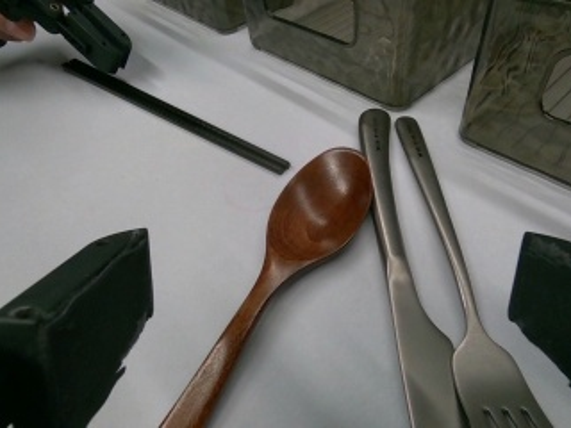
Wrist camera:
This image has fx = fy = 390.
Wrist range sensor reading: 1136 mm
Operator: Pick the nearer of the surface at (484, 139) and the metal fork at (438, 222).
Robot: The metal fork at (438, 222).
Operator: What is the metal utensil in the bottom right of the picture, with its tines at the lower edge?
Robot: fork
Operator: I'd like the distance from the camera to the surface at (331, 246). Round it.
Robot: Approximately 16 cm.
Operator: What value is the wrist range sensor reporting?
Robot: 1136 mm
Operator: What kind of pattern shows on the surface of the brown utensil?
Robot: wood grain
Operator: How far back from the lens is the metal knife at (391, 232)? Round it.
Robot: Approximately 17 cm.
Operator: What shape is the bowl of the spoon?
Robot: oval
